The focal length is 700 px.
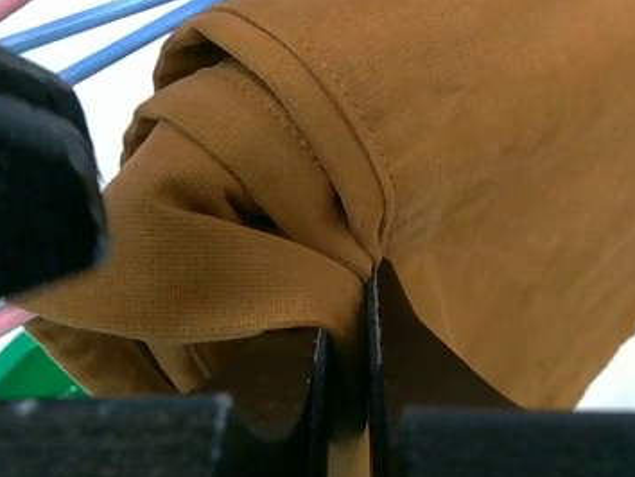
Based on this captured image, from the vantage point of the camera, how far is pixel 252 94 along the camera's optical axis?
0.397ft

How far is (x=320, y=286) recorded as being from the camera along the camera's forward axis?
11.5 centimetres

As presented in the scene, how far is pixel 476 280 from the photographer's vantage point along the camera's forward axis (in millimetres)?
171

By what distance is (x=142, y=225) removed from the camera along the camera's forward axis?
0.11 m

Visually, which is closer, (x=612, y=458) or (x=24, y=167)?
(x=612, y=458)

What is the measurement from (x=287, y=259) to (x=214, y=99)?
30 mm

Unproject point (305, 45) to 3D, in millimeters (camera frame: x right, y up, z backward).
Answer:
(-2, 34, -123)

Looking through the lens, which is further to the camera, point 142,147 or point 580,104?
point 580,104

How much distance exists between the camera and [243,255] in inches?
4.42

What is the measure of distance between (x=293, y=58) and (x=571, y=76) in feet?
0.25

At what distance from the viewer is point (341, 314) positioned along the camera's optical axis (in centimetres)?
11.1

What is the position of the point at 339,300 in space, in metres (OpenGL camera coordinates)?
(0.003, -0.010, -0.115)

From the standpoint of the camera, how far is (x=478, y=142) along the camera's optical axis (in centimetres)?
14.7

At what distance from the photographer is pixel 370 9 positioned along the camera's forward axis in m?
0.13

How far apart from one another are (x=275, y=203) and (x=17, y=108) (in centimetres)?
6.2

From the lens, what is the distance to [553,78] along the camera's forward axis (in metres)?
0.16

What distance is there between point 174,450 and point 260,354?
0.06 metres

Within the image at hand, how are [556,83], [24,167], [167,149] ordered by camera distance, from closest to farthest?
[24,167] → [167,149] → [556,83]

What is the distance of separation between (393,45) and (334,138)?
2.5cm

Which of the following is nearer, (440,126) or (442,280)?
(440,126)

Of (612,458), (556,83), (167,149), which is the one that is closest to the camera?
(612,458)

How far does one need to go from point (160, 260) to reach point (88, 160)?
5.0cm

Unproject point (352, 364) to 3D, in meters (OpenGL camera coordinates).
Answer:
(0.004, -0.016, -0.091)
